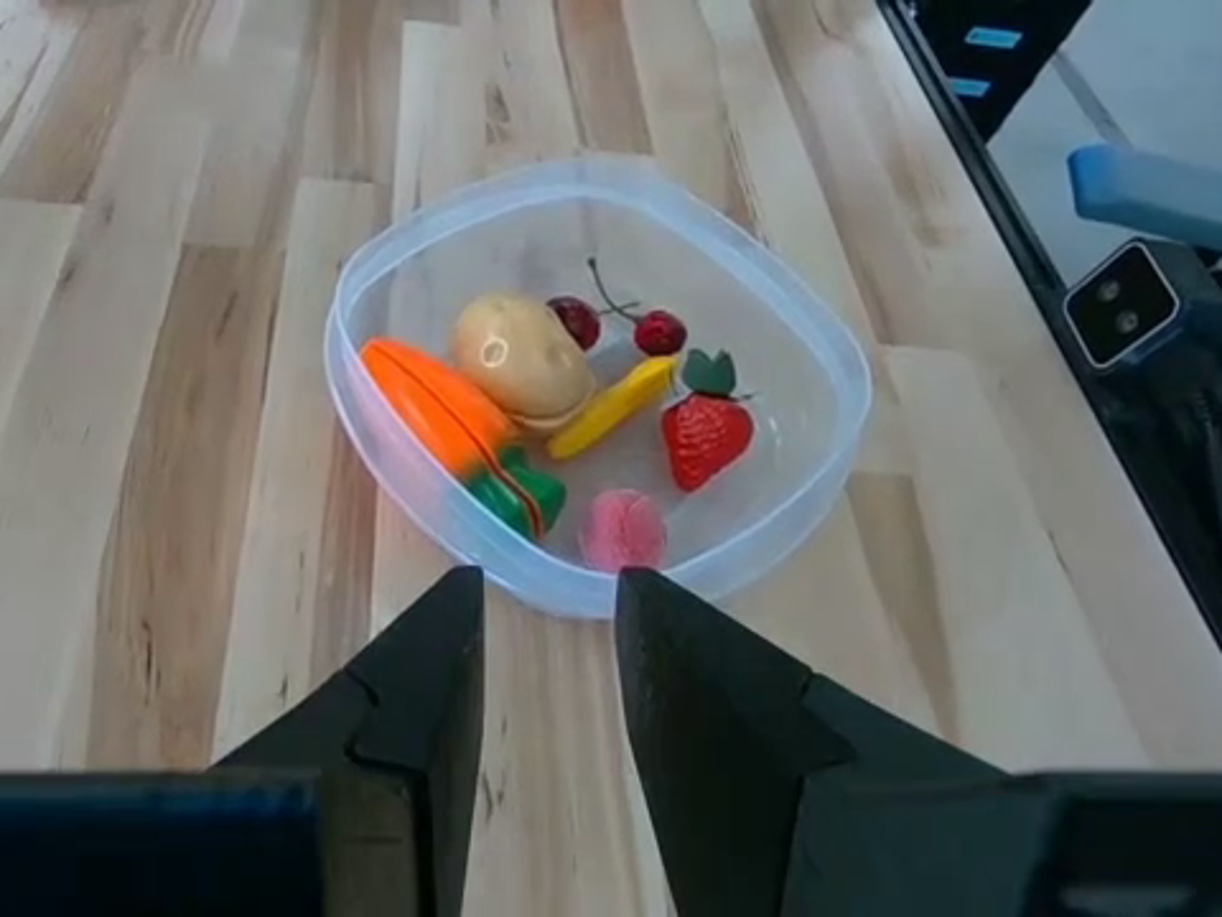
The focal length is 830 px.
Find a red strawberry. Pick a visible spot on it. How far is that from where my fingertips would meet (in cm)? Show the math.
Where the fingertips would meet: at (567, 611), depth ≈ 11.0 cm
Red strawberry: at (706, 441), depth ≈ 30.2 cm
Forward = object depth - fingertip depth = 30.2 - 11.0 = 19.2 cm
Right of the fingertips ≈ 6.9 cm
Down from the fingertips ≈ -2.8 cm
Distance = √(forward² + right² + down²) = √(19.2² + 6.9² + (-2.8)²) = 20.6 cm
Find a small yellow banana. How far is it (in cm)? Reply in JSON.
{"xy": [612, 411], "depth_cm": 31.3}
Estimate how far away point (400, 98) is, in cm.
43.1
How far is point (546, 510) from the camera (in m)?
0.28
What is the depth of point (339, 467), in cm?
30.2
